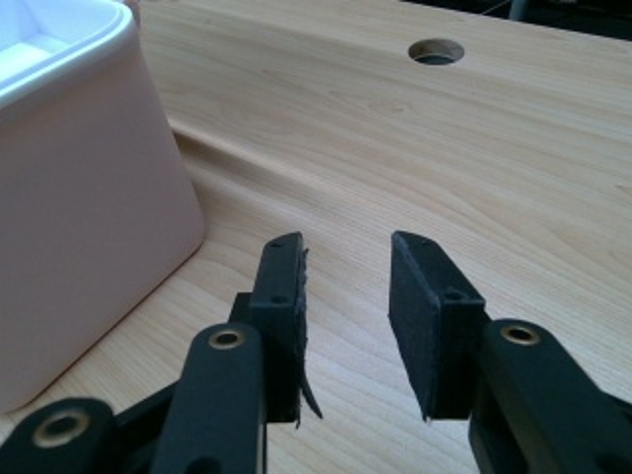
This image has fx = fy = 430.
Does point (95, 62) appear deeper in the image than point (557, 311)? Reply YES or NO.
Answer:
NO
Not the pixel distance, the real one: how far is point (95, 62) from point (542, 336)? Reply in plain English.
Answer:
The direct distance between point (95, 62) and point (542, 336) works out to 16.9 cm.
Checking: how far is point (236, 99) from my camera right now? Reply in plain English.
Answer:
From the viewpoint of this photo, point (236, 99) is 36.9 cm away.
